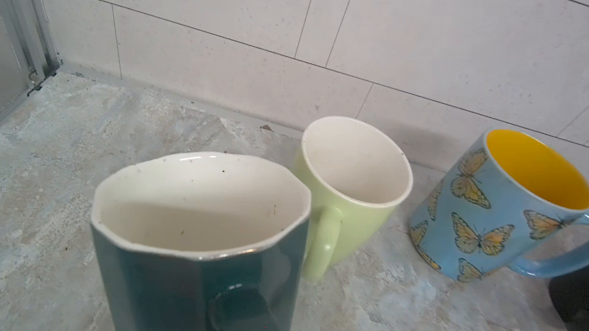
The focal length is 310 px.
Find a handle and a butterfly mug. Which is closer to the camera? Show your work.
Handle: pixel (322, 246), depth ≈ 18.3 cm
Butterfly mug: pixel (511, 194), depth ≈ 22.6 cm
Depths: 18.3 < 22.6
Answer: handle
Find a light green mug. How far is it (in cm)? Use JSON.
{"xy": [353, 167], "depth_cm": 26.1}
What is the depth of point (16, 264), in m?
0.23
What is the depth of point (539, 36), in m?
0.31
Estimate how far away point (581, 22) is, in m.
0.30
